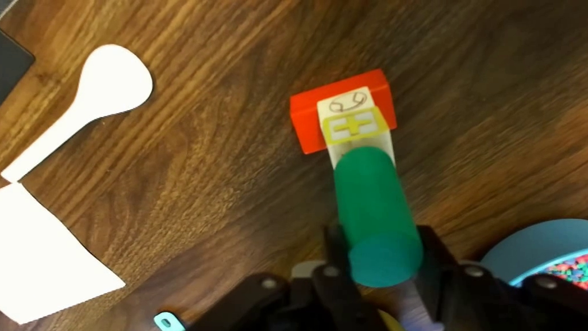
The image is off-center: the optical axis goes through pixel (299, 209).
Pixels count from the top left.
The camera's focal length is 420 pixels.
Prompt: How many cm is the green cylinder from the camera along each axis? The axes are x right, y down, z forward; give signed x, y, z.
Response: (2.8, 0.2, 15.8)

